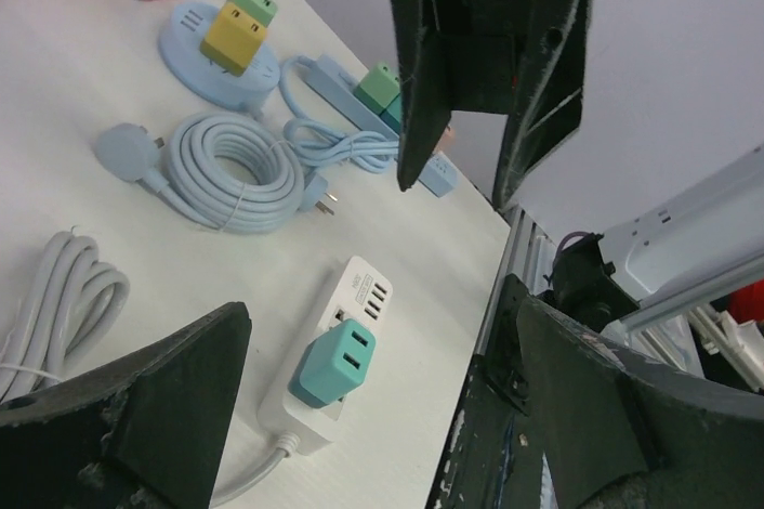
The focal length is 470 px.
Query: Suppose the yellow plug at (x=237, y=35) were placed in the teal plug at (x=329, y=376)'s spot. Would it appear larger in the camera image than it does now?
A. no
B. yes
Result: B.
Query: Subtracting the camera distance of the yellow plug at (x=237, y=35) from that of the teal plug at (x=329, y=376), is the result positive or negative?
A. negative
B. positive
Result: A.
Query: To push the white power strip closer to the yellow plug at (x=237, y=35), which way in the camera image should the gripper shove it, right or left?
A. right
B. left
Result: B.
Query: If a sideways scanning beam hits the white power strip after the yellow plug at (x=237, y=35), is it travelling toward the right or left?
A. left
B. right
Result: B.
